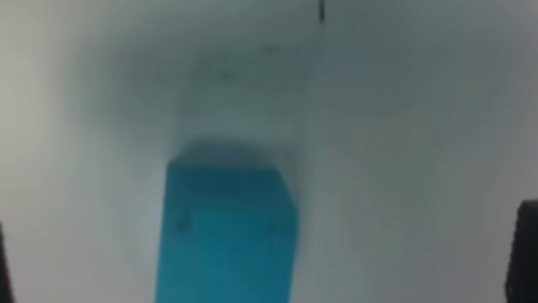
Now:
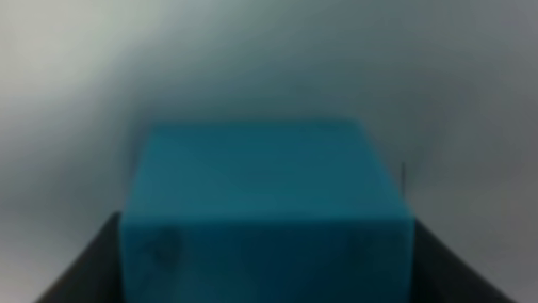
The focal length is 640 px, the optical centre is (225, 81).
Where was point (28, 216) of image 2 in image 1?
[85, 223]
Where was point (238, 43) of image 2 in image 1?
[212, 132]
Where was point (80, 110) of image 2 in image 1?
[122, 164]
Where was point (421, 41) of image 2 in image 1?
[309, 137]
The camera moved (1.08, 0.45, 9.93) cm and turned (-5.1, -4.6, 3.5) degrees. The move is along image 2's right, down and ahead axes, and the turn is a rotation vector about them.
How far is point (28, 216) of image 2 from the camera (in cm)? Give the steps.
Match in image 1: (85, 223)
Lens distortion: small
With the camera's turn undone = (85, 223) rotated by (5.1, 4.6, -3.5) degrees = (147, 169)
Shift in x = 147 - 28 = 119 px
Pixels from centre = 147 - 225 = -78 px
Depth = (focal length × move right - pixels from centre × move ahead) / shift = (640 × 1.08 - (-78) × 9.93) / 119 = (691.2 - (-774.54)) / 119 = 1465.74 / 119 = 12.3 cm
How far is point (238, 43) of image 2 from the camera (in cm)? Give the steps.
Match in image 1: (212, 132)
Lens distortion: small
With the camera's turn undone = (212, 132) rotated by (5.1, 4.6, -3.5) degrees = (265, 74)
Shift in y = 74 - 43 = 31 px
Pixels from centre = 74 - 81 = -7 px
Depth = (focal length × move down - pixels from centre × move ahead) / shift = (640 × 0.45 - (-7) × 9.93) / 31 = (288 - (-69.51)) / 31 = 357.51 / 31 = 11.5 cm
